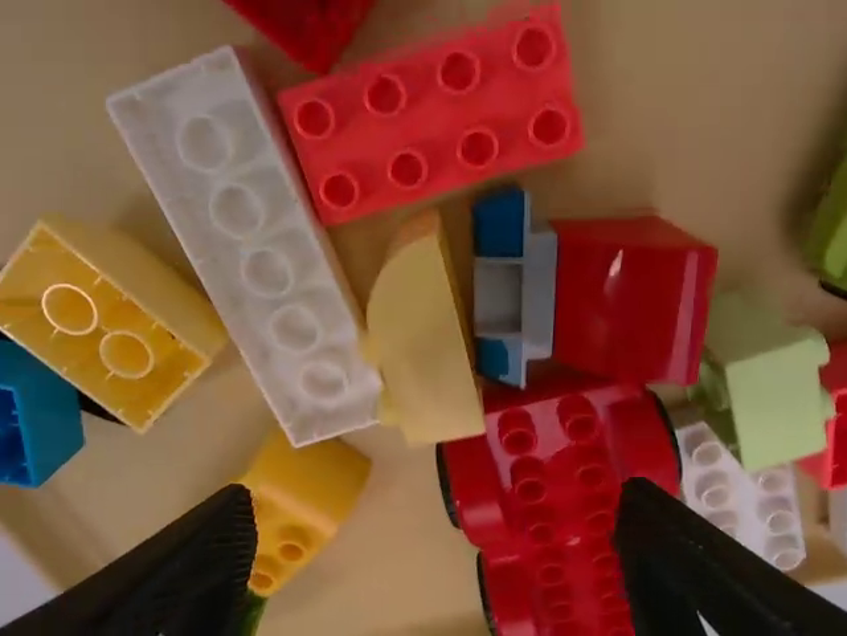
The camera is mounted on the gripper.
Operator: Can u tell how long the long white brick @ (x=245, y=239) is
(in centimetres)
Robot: 10.1
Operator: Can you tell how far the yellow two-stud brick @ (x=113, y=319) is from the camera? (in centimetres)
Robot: 12.7
